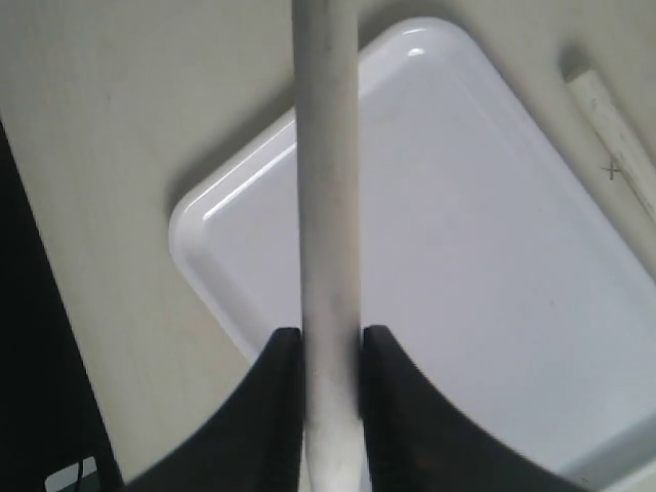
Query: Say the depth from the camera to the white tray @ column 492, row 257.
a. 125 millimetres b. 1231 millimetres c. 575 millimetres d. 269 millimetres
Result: d
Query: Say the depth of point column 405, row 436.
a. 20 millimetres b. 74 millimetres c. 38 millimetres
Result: b
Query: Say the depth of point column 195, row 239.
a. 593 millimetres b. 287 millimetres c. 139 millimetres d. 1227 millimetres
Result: b
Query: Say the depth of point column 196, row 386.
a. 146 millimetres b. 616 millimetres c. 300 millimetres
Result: c
